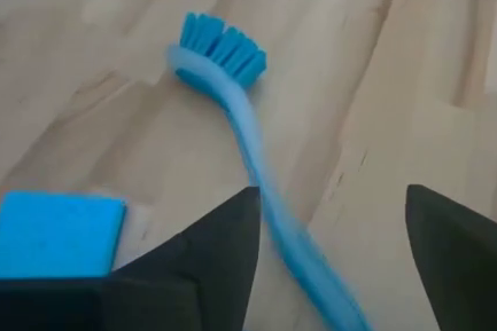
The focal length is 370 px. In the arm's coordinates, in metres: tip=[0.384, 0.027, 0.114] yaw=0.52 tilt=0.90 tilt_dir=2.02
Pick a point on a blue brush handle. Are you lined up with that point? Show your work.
Blue brush handle: at (294, 261)
Going straight down, the gripper lands at: (302, 270)
Error right in the picture ≈ -0.004 m
Error up in the picture ≈ 0.005 m
Picture right, in the arm's axes = (cos(yaw), sin(yaw)) = (cos(0.52), sin(0.52)) = (0.868, 0.497)
Picture up, in the arm's axes = (-sin(yaw), cos(yaw)) = (-0.497, 0.868)
Move = error right × picture right + error up × picture up = -0.004 × (0.868, 0.497) + 0.005 × (-0.497, 0.868) = (-0.006, 0.002) m
New position = tip + move = (0.384, 0.027) + (-0.006, 0.002) = (0.378, 0.029) m
Distance to move = √((-0.006)² + 0.002²) = 0.006 m
Lined up (within 0.02 m)? 0.006 < 0.02, so yes
